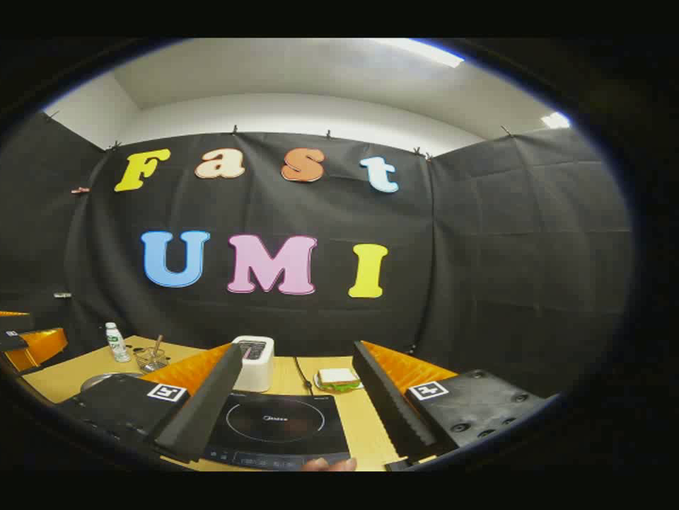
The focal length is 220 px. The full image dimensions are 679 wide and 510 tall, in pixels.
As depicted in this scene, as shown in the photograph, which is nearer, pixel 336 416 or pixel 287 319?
pixel 336 416

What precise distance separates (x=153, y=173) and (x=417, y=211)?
1.34 meters

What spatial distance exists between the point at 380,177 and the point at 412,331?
0.87 metres

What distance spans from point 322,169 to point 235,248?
54.6 cm

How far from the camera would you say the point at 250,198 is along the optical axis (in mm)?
813

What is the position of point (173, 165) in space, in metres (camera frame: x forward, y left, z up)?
(0.717, 0.777, 0.546)

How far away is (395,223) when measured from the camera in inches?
38.07

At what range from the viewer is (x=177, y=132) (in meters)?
0.68

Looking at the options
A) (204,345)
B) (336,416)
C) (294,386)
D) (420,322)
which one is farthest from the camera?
(420,322)

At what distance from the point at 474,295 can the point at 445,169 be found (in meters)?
0.71

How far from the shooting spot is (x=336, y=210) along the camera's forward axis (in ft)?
2.96

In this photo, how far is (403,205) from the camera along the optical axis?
0.98 meters

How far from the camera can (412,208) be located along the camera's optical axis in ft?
3.27

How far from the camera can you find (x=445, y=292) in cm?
91.8

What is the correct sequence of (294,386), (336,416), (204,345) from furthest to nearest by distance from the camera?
(204,345)
(294,386)
(336,416)

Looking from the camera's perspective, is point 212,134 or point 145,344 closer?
point 145,344

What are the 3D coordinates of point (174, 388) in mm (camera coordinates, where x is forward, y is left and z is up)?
(50, 66, -64)

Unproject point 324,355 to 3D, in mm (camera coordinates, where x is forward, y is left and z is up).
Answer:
(861, 50, -508)

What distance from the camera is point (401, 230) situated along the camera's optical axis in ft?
3.19

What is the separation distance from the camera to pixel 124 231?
1.926ft

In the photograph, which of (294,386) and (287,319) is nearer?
(294,386)

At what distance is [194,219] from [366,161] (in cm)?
85.8

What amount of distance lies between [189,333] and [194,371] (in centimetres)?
92.0
